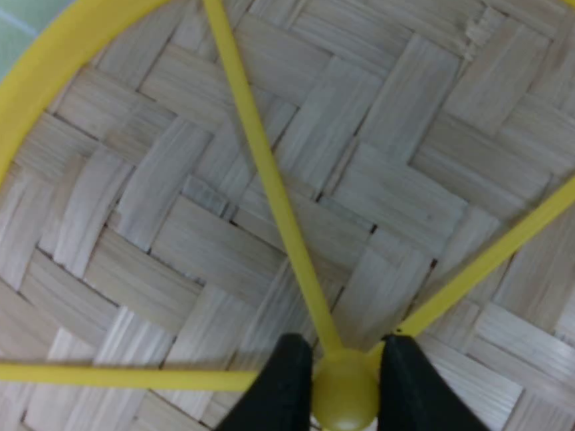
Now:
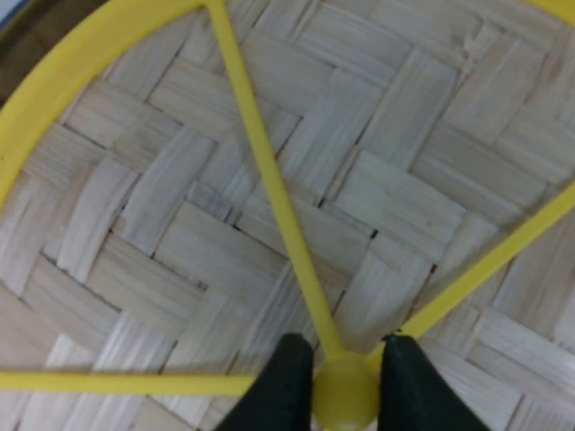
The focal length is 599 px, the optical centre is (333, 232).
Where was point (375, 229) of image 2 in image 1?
[375, 223]
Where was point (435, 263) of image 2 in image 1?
[436, 258]
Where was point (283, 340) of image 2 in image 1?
on the gripper
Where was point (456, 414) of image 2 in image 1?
on the gripper
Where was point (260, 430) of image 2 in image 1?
on the gripper
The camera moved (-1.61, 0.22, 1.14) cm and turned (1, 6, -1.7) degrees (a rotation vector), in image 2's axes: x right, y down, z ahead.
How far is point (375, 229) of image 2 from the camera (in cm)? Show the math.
Same point in image 1: (375, 223)
Lens distortion: small
Corrected for the turn = (375, 223) rotated by (-1, -6, 1.7) degrees = (312, 234)
Shift in x = 312 − 375 = -63 px
Pixels from centre = 312 − 333 = -21 px
Depth = (focal length × move right − pixels from centre × move ahead) / shift = (599 × (-1.61) − (-21) × 1.14) / (-63) = (-964.39 − (-23.94)) / (-63) = -940.45 / (-63) = 14.9 cm
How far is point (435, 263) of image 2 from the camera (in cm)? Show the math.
Same point in image 1: (436, 258)
Lens distortion: small
Corrected for the turn = (436, 258) rotated by (-1, -6, 1.7) degrees = (371, 270)
Shift in x = 371 − 435 = -64 px
Pixels from centre = 371 − 333 = 38 px
Depth = (focal length × move right − pixels from centre × move ahead) / shift = (599 × (-1.61) − 38 × 1.14) / (-64) = (-964.39 − 43.32) / (-64) = -1007.71 / (-64) = 15.7 cm
